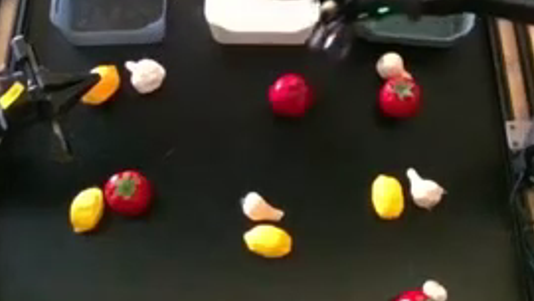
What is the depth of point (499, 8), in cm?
73.2
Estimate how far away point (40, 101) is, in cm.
87.7
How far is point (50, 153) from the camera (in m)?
0.85
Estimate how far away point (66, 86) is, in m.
0.90
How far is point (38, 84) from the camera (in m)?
0.89
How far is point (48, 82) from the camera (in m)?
0.88
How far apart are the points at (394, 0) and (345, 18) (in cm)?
14.9
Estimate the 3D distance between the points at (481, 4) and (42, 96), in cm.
59.5
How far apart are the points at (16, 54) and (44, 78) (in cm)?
5.2
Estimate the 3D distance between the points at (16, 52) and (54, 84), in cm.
6.8
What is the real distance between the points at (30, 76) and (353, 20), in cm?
47.3
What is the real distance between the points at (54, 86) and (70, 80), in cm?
2.4
